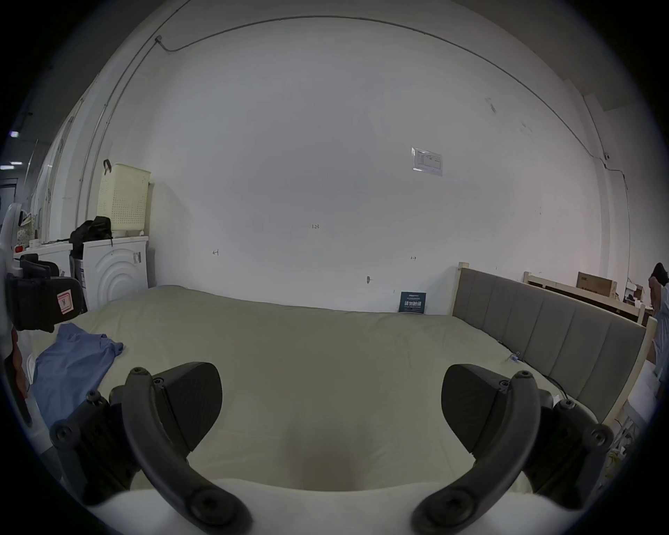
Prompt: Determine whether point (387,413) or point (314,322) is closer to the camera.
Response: Point (387,413)

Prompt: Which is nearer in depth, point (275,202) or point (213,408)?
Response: Point (213,408)

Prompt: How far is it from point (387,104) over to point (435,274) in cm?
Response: 118.7 centimetres

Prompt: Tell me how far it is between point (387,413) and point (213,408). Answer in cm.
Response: 46.5 centimetres

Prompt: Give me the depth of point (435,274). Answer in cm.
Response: 116.8 centimetres

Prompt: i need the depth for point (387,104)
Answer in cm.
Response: 100.0 centimetres

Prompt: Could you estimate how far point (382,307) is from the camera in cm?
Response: 118.7 centimetres

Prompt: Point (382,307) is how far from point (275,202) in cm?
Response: 90.4 centimetres

